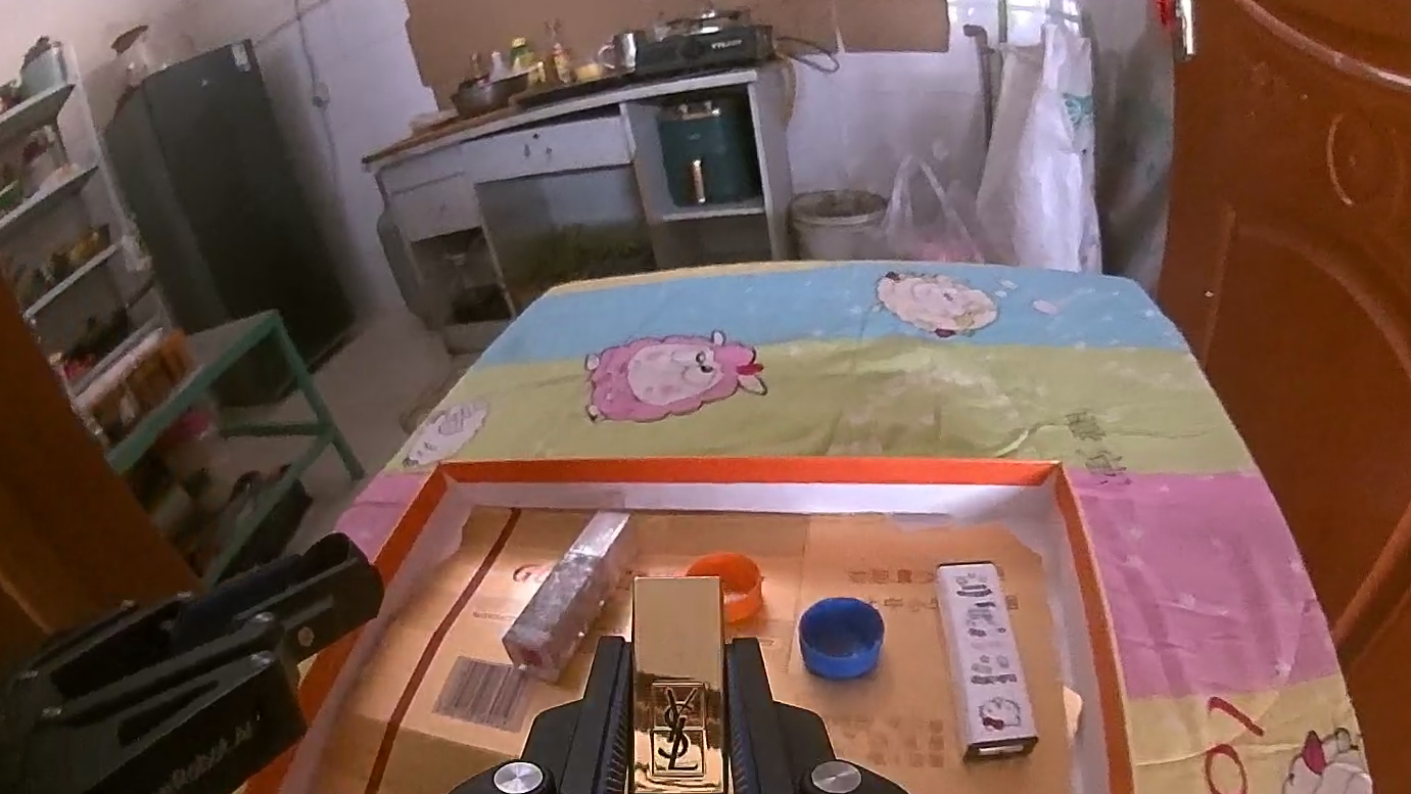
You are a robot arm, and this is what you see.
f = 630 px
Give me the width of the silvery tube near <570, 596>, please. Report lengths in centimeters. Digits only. 2.7
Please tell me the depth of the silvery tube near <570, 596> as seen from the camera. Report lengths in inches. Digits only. 9.4
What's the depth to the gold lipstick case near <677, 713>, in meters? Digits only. 0.108
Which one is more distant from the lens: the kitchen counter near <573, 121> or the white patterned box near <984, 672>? kitchen counter
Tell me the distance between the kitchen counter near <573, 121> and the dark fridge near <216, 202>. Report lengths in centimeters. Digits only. 155.7
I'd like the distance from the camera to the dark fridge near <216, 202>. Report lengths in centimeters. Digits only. 172.8
